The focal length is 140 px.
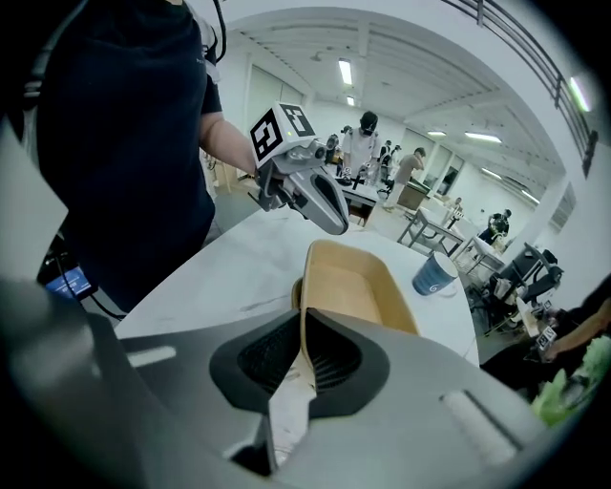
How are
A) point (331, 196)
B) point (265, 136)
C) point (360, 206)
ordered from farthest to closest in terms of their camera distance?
point (360, 206) > point (331, 196) > point (265, 136)

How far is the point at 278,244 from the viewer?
1.106ft

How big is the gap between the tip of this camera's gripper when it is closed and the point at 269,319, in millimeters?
29

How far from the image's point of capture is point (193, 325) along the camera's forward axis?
0.559 ft

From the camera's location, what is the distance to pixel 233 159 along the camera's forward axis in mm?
284

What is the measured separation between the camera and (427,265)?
0.272m

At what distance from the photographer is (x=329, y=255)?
0.204 metres

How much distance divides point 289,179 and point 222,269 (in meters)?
0.213

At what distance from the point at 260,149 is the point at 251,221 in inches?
9.08

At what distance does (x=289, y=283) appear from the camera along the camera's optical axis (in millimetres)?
268

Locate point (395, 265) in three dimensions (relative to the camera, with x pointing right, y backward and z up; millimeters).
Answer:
(246, -355, -71)

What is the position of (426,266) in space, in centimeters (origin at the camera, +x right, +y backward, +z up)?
(27.9, -27.4, -6.4)

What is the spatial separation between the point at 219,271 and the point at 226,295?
2.17 inches

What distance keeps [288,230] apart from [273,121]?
26.1 centimetres

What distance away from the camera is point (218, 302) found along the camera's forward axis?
20.9cm

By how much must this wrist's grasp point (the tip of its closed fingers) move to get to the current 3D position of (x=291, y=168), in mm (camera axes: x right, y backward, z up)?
(-12, -70, 146)

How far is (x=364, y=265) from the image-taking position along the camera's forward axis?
0.680 feet

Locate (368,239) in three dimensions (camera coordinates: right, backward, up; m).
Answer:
(0.192, -0.419, 0.000)

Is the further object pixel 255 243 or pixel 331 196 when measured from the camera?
pixel 255 243

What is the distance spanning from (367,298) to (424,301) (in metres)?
0.236

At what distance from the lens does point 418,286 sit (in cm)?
28.8

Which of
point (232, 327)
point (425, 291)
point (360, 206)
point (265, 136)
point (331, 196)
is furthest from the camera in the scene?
point (360, 206)

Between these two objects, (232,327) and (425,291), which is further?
(425,291)

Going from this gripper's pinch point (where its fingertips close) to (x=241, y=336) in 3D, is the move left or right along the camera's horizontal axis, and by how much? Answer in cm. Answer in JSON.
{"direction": "left", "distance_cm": 2.6}

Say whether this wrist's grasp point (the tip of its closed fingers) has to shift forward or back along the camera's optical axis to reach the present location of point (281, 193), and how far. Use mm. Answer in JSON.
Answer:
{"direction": "forward", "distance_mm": 111}

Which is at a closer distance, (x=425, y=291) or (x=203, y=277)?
(x=203, y=277)

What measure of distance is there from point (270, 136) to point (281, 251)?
229mm
